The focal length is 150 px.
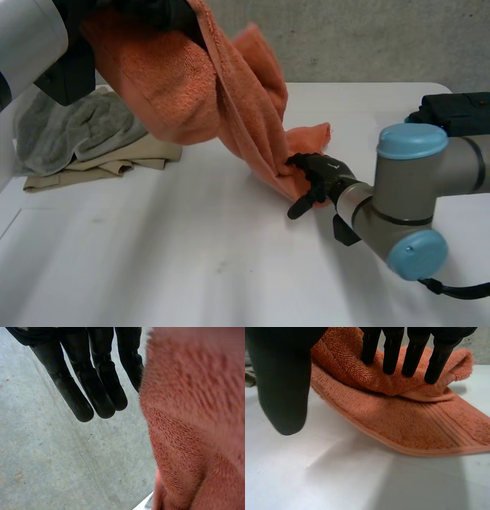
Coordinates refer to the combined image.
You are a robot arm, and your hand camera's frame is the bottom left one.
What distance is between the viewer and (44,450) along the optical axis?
0.62 m

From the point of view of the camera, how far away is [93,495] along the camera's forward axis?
27.08 inches

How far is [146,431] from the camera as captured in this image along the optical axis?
847 mm

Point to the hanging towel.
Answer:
(191, 423)

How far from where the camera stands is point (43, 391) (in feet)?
2.11

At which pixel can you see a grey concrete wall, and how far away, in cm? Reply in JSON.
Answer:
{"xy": [38, 460], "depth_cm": 60.9}

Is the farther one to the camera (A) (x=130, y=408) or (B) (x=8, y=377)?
(A) (x=130, y=408)

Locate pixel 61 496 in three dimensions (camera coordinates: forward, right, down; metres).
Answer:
(0.629, -0.258, 0.326)

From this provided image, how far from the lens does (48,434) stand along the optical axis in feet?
2.08

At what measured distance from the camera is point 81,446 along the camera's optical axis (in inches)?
27.19

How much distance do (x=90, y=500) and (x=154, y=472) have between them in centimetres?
36.8

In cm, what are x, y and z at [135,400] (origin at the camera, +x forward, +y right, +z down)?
(84.5, 7.0, -10.7)

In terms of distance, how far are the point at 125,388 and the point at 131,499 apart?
0.59 metres

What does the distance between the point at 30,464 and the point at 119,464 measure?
0.39 meters

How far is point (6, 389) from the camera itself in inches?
23.29

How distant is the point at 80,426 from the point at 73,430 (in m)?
0.03

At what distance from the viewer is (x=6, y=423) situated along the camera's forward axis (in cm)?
58.3
